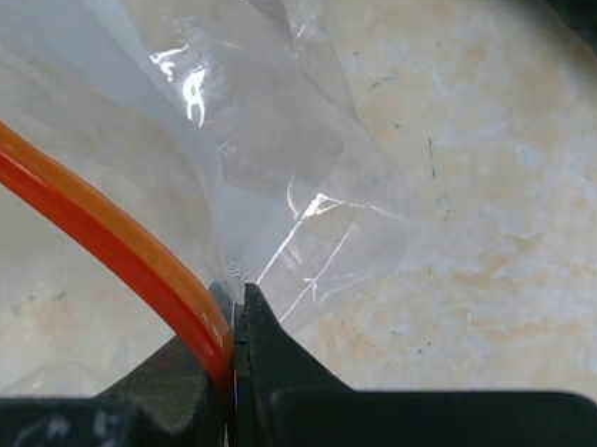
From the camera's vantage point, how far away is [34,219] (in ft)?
0.927

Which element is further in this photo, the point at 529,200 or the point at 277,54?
the point at 529,200

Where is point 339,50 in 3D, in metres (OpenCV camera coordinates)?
(0.023, -0.100, 0.326)

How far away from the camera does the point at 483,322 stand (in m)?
0.367

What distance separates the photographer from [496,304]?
1.211 feet

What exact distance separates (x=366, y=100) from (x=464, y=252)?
11.3 centimetres

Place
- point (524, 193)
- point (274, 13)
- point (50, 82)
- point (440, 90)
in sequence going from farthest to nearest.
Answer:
point (524, 193) → point (440, 90) → point (274, 13) → point (50, 82)

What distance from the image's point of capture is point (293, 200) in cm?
31.8

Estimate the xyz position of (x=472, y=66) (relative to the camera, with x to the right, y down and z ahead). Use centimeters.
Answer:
(10.6, -9.7, 35.2)

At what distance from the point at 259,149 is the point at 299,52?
0.198ft

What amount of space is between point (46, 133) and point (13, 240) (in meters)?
0.059

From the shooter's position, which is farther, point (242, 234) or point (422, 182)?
point (422, 182)

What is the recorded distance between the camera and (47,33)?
0.281 meters

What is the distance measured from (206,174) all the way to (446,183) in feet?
0.488

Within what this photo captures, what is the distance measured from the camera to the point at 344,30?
326 mm

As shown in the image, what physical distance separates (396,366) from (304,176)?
131mm

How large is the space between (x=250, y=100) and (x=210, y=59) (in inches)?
1.23

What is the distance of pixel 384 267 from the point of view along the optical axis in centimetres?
34.4

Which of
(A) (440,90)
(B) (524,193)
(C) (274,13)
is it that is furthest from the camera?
(B) (524,193)

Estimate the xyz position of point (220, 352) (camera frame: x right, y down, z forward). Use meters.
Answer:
(-0.013, 0.022, 0.093)

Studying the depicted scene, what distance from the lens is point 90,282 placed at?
11.54 inches

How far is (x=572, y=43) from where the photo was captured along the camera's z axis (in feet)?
1.222

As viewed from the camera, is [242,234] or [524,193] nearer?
[242,234]
